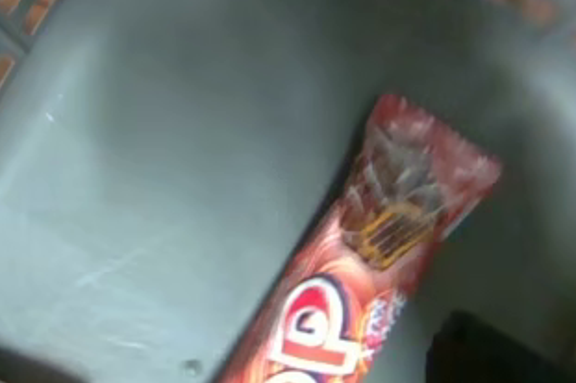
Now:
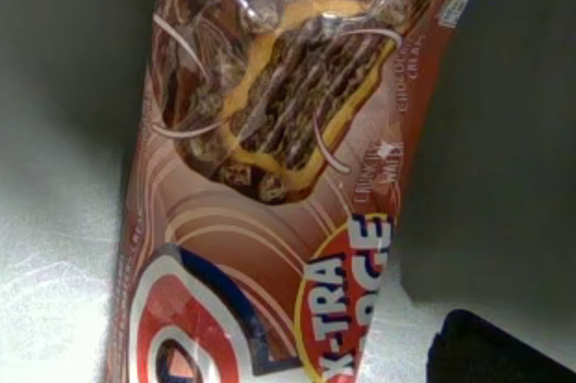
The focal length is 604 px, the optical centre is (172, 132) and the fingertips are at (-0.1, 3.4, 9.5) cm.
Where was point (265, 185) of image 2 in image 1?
[372, 260]
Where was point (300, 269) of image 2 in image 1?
[372, 299]
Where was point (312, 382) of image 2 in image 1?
[358, 353]
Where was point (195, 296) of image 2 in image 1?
[326, 297]
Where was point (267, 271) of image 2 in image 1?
[361, 294]
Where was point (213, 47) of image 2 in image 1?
[368, 206]
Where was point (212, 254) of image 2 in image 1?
[338, 283]
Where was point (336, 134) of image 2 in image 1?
[400, 253]
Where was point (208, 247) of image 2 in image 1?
[338, 280]
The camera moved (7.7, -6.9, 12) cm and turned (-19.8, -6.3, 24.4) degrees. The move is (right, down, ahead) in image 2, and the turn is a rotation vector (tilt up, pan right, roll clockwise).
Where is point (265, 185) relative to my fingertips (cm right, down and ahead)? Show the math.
Match in image 1: (372, 260)
Lens distortion: small
Without the rotation = (372, 260) rotated by (19.8, 6.3, -24.4) degrees = (443, -59)
Parallax in y = -59 - 185 = -244 px
Pixels from centre = -59 - 132 = -191 px
Depth = (focal length · move down - pixels from centre · move ahead) / parallax = (604 · (-6.9) - (-191) · 12) / (-244) = (-4167.6 - (-2292)) / (-244) = -1875.6 / (-244) = 7.7 cm
Right of the camera = (x - centre x) · depth / focal length = (265 - 172) · 7.7 / 604 = 1.2 cm
Down from the camera = (y - centre y) · depth / focal length = (185 - 132) · 7.7 / 604 = 0.7 cm
From the fingertips = (right, down, depth) - fingertips = (1.2, 0.7, 7.7) - (-0.1, 3.4, 9.5) = (1.3, -2.7, -1.8) cm
Between the fingers? no
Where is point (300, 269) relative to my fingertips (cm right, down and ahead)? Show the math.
Match in image 1: (372, 299)
Lens distortion: small
Without the rotation = (372, 299) rotated by (19.8, 6.3, -24.4) degrees = (454, -20)
Parallax in y = -20 - 269 = -289 px
Pixels from centre = -20 - 132 = -152 px
Depth = (focal length · move down - pixels from centre · move ahead) / parallax = (604 · (-6.9) - (-152) · 12) / (-289) = (-4167.6 - (-1824)) / (-289) = -2343.6 / (-289) = 8.1 cm
Right of the camera = (x - centre x) · depth / focal length = (300 - 172) · 8.1 / 604 = 1.7 cm
Down from the camera = (y - centre y) · depth / focal length = (269 - 132) · 8.1 / 604 = 1.8 cm
From the fingertips = (right, down, depth) - fingertips = (1.7, 1.8, 8.1) - (-0.1, 3.4, 9.5) = (1.8, -1.6, -1.4) cm
Between the fingers? no
